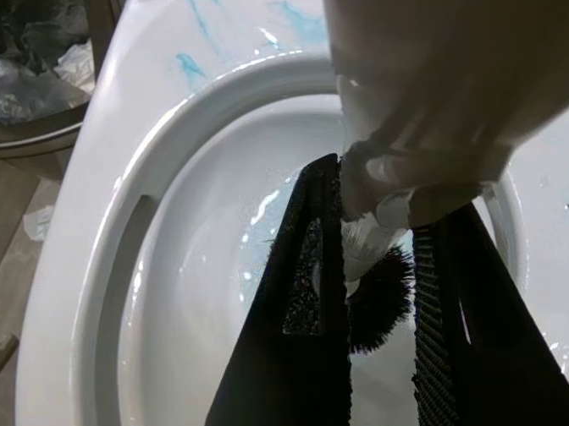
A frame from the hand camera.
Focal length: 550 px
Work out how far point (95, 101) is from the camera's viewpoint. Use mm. about 417 millimeters
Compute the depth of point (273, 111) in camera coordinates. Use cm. about 46.5 centimeters
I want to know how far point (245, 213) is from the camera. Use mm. about 523 millimeters
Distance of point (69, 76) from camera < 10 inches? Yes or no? no
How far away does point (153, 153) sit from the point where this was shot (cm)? about 41.5 centimeters
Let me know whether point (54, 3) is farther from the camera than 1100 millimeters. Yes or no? no
